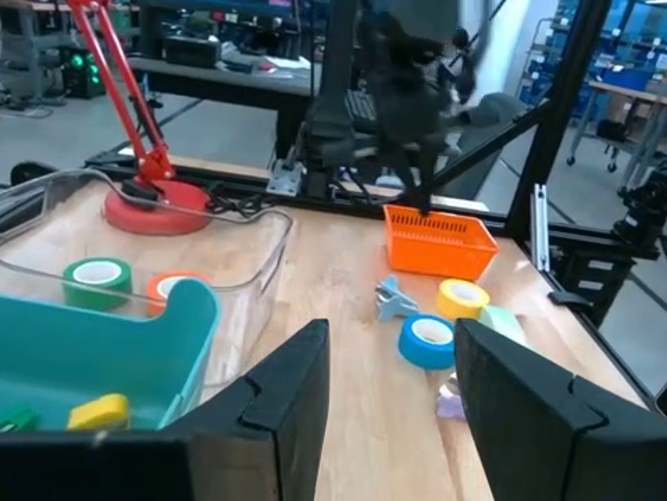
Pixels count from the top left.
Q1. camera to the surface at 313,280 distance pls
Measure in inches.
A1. 22.3 in.

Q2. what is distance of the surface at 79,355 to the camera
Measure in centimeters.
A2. 34.1 cm.

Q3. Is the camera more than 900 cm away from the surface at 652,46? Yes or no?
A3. No.

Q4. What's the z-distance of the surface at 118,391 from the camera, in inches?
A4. 13.7 in.

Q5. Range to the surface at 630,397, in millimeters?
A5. 450 mm.

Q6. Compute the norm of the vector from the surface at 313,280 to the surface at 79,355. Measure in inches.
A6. 11.1 in.

